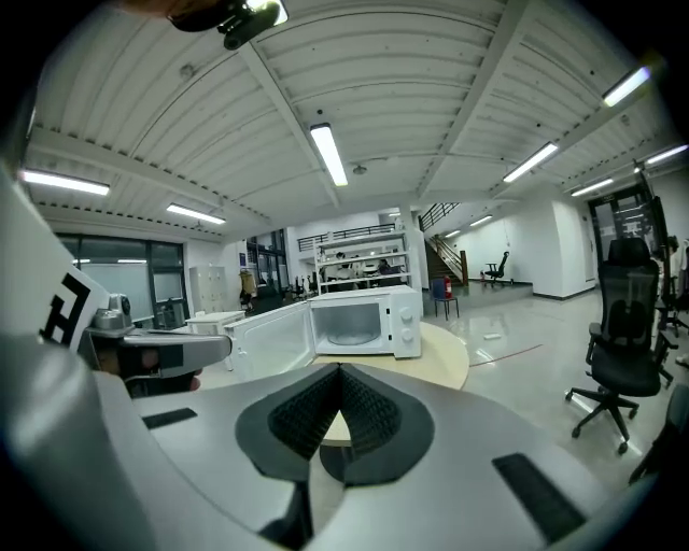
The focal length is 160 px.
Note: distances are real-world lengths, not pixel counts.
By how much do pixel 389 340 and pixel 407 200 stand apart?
3766 millimetres

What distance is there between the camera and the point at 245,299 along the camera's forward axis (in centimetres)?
489.3

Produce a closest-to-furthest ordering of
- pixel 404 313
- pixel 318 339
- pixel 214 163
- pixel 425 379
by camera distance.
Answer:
1. pixel 425 379
2. pixel 404 313
3. pixel 318 339
4. pixel 214 163

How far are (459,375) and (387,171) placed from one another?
3.206m

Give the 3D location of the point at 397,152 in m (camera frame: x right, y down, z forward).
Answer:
(0.868, -2.025, 2.058)

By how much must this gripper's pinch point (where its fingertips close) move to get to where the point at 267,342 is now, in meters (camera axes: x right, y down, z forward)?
(-0.210, 0.123, 0.331)

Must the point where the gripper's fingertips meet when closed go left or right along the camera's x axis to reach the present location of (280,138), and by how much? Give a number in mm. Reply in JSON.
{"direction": "left", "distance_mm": 756}

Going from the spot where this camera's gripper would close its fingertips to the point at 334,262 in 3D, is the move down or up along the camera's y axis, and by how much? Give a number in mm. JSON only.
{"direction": "up", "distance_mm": 484}

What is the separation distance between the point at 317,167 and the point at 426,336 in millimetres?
2440

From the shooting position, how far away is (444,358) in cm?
50.2

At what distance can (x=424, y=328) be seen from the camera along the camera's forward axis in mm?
825

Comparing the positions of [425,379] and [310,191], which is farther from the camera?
[310,191]

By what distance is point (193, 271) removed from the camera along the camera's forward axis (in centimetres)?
326.4

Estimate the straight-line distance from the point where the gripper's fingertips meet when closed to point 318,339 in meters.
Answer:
0.632

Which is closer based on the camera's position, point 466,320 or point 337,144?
point 337,144

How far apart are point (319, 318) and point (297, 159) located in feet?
7.983

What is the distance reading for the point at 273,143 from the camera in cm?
162.3

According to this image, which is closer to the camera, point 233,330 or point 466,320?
point 233,330

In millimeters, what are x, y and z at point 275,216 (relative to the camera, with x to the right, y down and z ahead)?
(-1750, -1725, 3928)

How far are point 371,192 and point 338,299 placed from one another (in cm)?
347.6

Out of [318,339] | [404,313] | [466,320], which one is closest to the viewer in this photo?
[404,313]

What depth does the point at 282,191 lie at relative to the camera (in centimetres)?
281.7

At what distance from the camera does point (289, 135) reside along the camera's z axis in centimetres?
153.8

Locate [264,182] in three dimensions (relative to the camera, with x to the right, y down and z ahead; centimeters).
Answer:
(-134.8, -174.6, 241.8)

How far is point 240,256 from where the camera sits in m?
5.028

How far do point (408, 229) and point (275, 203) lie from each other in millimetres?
2975

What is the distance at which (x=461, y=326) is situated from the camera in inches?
97.21
